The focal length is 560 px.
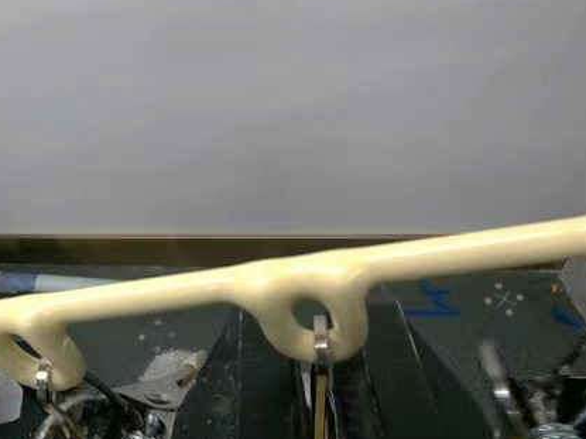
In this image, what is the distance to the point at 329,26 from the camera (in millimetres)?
722

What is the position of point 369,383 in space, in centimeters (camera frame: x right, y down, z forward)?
(0.9, 2.0, 6.8)

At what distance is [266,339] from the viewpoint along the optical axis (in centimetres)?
7.4

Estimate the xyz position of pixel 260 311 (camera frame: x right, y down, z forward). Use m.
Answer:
(-0.004, 0.011, 0.068)

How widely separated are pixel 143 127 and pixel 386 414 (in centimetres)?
84.0

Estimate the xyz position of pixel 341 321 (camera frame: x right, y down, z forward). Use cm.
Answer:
(0.6, 1.2, 6.8)

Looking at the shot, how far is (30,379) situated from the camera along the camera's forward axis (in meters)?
0.075

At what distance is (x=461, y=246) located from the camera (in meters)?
0.066

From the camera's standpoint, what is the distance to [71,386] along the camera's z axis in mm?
76

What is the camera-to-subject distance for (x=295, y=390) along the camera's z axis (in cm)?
6.7

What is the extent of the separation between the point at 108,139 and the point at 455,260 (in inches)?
34.42

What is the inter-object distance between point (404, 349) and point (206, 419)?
0.088 feet

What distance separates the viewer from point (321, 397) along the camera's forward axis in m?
0.073

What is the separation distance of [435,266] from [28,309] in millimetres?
52

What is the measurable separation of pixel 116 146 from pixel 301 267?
870mm

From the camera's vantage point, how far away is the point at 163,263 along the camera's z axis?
3.665 feet

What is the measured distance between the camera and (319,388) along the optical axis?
7.3 cm
